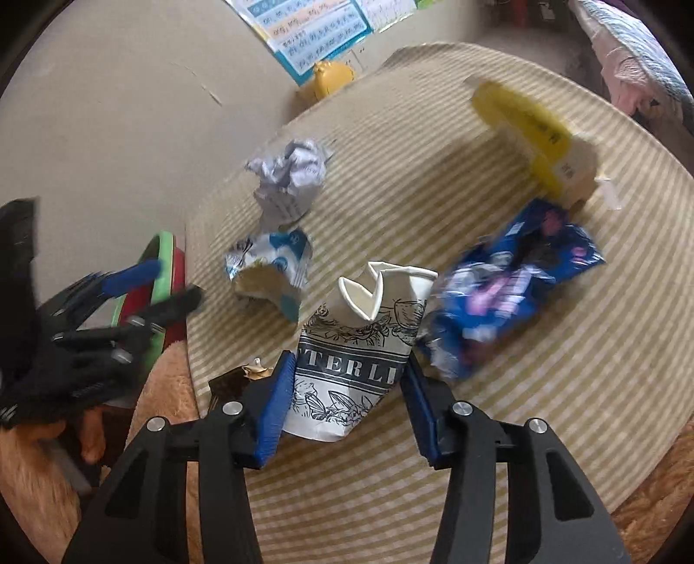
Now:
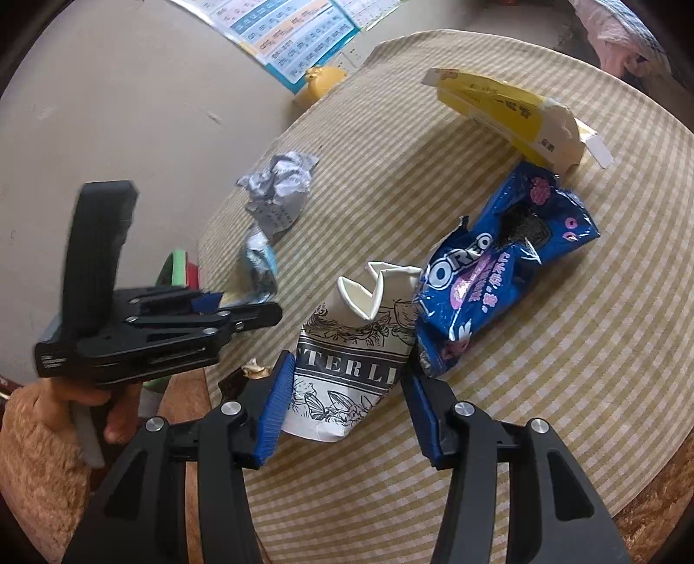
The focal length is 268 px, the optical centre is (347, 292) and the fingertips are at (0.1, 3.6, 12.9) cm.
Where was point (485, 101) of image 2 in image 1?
[517, 119]
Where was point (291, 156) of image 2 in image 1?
[309, 145]
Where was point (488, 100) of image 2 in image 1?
[521, 118]
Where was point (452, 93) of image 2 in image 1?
[488, 105]
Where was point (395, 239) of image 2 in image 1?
[419, 245]
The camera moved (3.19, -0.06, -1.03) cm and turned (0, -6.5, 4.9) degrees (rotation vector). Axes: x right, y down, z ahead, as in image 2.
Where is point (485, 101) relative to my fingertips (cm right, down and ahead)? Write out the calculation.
In image 1: (517, 119)
Lens distortion: too large to triangulate
Depth by eye ≈ 11.6 cm
Right of the camera ≈ 8.5 cm
Down from the camera ≈ -11.8 cm
From the fingertips = (right, down, depth) − fingertips = (8.5, -11.8, 11.6) − (0.1, 3.6, 12.9) = (8.4, -15.4, -1.3) cm
If I closed now, would that point be between the fingertips? no
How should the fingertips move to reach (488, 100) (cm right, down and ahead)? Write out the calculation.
In image 1: (521, 118)
Lens distortion: too large to triangulate
Depth by eye ≈ 11.3 cm
Right of the camera ≈ 8.6 cm
Down from the camera ≈ -11.7 cm
From the fingertips = (right, down, depth) − fingertips = (8.6, -11.7, 11.3) − (0.1, 3.6, 12.9) = (8.5, -15.3, -1.6) cm
If I closed now, would that point be between the fingertips? no
